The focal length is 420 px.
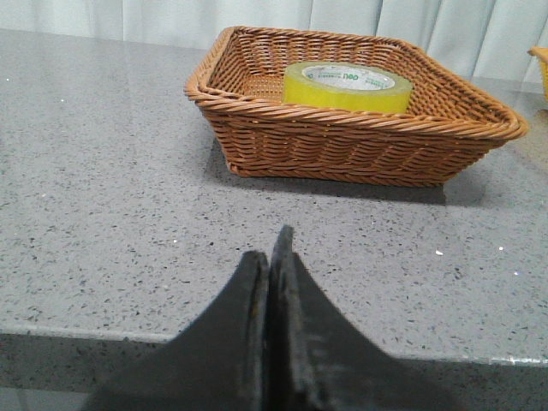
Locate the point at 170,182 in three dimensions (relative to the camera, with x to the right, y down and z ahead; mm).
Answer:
(-75, -3, 302)

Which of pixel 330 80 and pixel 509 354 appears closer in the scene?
pixel 509 354

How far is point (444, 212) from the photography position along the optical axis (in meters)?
0.302

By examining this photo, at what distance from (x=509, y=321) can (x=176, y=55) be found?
23.81 inches

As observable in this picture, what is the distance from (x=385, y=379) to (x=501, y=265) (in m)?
0.224

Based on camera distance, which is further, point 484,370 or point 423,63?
point 423,63

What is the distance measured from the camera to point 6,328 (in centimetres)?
18.0

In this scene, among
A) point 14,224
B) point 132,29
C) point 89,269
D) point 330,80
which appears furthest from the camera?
point 132,29

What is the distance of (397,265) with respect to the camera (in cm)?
24.1

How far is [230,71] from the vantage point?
1.448 feet

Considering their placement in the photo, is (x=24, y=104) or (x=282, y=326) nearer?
(x=282, y=326)

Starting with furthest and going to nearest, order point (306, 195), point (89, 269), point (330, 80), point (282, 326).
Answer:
1. point (330, 80)
2. point (306, 195)
3. point (89, 269)
4. point (282, 326)

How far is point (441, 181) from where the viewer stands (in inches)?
12.91

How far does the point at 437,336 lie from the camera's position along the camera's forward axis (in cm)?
19.8

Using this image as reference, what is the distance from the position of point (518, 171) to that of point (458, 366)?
25.5 centimetres

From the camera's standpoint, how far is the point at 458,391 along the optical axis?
0.633 feet

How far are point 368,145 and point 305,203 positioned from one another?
0.193 ft

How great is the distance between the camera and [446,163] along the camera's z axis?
0.303 meters

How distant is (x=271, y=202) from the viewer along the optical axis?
0.953 ft

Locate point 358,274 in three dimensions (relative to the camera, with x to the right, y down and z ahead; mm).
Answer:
(46, 48, 231)

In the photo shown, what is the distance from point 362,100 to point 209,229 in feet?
0.503

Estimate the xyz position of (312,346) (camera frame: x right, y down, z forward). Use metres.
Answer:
(0.006, 0.026, 0.070)

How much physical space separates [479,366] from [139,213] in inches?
7.93
